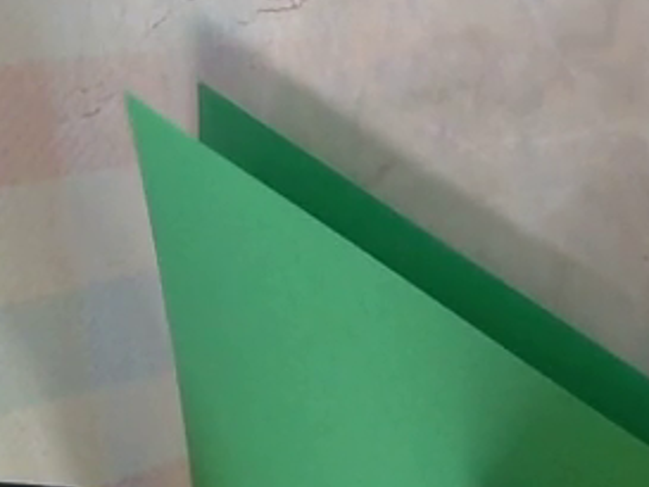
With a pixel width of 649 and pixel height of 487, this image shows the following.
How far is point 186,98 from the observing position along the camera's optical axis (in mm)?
138

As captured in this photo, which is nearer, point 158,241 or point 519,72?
point 519,72

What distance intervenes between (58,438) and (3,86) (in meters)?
0.087

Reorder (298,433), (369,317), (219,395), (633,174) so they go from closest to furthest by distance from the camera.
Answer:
(633,174) < (369,317) < (298,433) < (219,395)

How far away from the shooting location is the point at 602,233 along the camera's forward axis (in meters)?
0.074

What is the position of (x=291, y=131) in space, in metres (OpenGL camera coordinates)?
(-0.004, 0.014, -0.114)

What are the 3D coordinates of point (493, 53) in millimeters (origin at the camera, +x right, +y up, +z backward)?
(15, 17, -81)

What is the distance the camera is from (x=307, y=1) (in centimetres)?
10.5

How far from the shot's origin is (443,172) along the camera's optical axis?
9.1 cm

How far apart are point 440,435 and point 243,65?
0.054 metres

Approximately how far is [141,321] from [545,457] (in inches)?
4.07

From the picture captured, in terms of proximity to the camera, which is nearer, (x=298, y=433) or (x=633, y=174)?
(x=633, y=174)

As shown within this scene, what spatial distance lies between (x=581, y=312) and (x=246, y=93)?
6.0 centimetres

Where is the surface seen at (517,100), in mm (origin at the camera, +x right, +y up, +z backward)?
(17, 12, -80)

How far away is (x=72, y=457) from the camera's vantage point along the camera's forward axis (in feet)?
0.769

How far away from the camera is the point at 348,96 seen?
10.2 cm

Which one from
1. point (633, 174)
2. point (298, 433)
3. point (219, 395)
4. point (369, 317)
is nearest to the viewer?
point (633, 174)

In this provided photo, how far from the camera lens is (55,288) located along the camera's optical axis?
215 millimetres

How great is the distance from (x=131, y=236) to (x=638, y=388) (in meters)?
0.112

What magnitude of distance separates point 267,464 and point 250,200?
0.041m

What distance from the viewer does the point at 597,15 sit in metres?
0.070

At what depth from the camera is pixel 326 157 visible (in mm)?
108

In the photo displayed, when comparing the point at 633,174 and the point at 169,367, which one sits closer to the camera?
the point at 633,174
